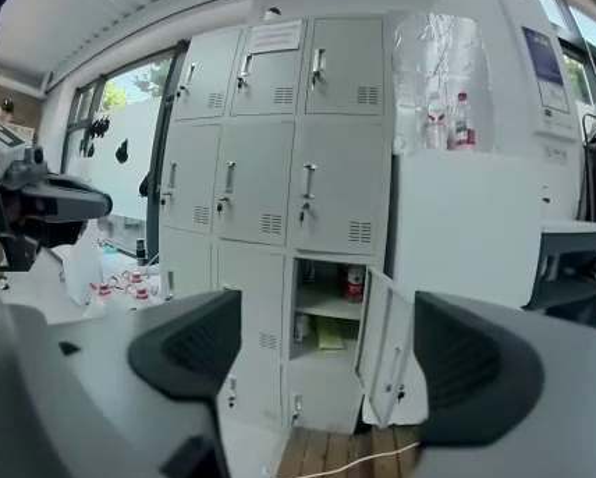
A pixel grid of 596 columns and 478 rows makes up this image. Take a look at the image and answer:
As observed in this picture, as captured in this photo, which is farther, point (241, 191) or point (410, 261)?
point (241, 191)

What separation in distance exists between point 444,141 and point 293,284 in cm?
68.1

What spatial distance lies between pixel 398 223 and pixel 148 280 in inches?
61.17

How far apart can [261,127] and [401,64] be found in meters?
0.567

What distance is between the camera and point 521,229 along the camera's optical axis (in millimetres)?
441

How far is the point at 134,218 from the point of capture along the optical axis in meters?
1.860

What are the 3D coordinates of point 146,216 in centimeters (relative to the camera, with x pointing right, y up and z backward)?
(-133.5, 14.0, -168.9)

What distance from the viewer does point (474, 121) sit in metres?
0.463

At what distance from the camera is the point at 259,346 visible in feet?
2.650

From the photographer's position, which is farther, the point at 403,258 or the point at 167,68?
the point at 167,68

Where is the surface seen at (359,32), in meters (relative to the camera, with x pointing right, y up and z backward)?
(0.200, 0.711, -0.490)

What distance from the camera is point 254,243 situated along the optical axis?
72.9cm

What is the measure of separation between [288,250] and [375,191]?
33.3 centimetres

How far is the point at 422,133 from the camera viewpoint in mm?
530

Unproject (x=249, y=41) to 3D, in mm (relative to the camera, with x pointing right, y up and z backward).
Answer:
(-220, 756, -597)

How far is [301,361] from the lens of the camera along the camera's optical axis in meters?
0.778

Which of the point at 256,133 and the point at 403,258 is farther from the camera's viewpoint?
the point at 256,133

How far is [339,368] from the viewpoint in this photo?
74.2 cm

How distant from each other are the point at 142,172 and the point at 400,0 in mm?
2530

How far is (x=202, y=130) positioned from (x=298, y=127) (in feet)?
1.279

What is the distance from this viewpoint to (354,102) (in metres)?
0.554
